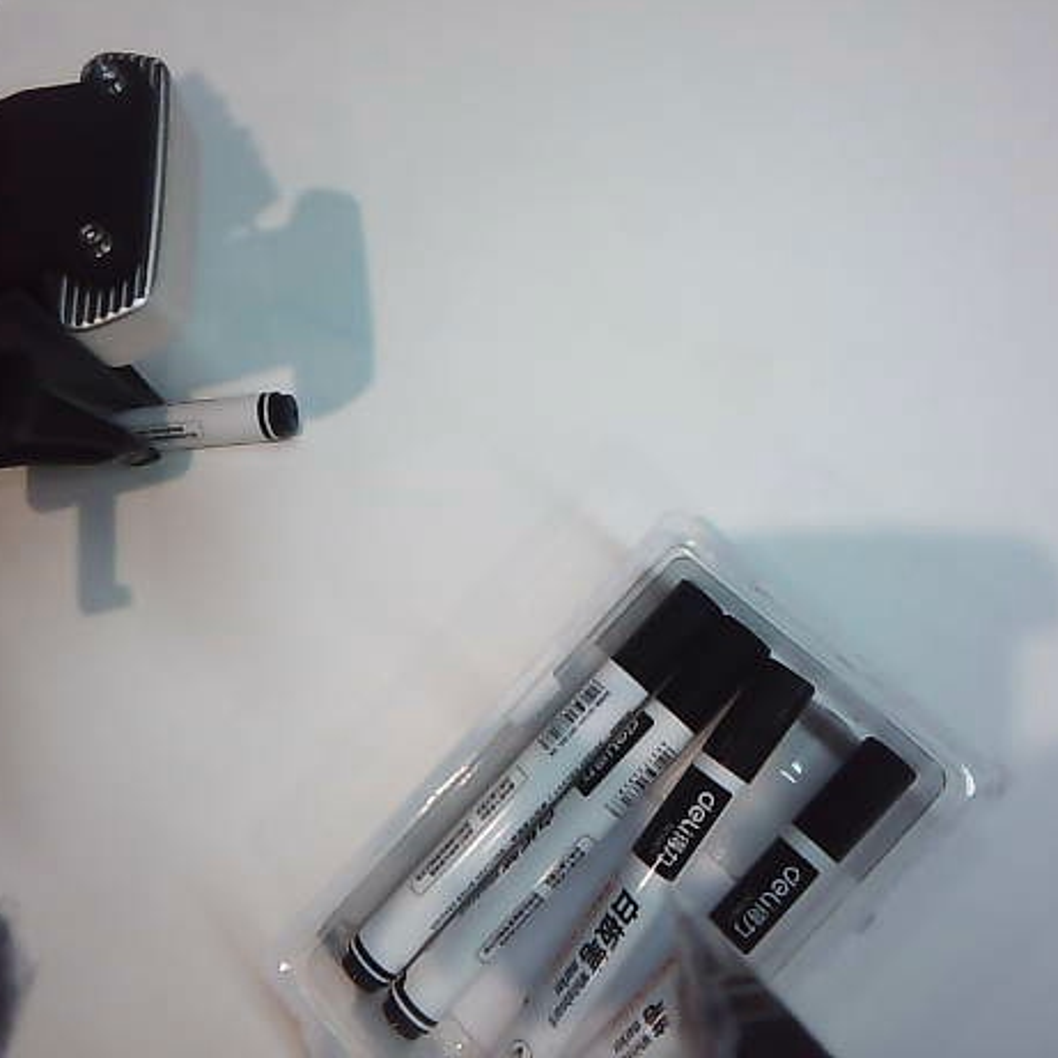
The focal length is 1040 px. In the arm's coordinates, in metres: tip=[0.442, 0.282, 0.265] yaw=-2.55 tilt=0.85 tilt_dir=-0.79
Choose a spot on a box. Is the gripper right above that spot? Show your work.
Box: at (944, 760)
Where the gripper would land: (564, 844)
Offset right in the picture ≈ 0.100 m
Offset up in the picture ≈ 0.025 m
Picture right, in the arm's axes = (cos(yaw), sin(yaw)) = (cos(-2.55), sin(-2.55)) = (-0.830, -0.558)
Picture up, in the arm's axes = (-sin(yaw), cos(yaw)) = (0.558, -0.830)
Move = offset right × picture right + offset up × picture up = 0.100 × (-0.830, -0.558) + 0.025 × (0.558, -0.830) = (-0.069, -0.077) m
Target = tip + move = (0.442, 0.282) + (-0.069, -0.077) = (0.373, 0.205) m
Length of the move = √((-0.069)² + (-0.077)²) = 0.103 m
Lined up (within 0.02 m)? 0.103 ≥ 0.02, so no
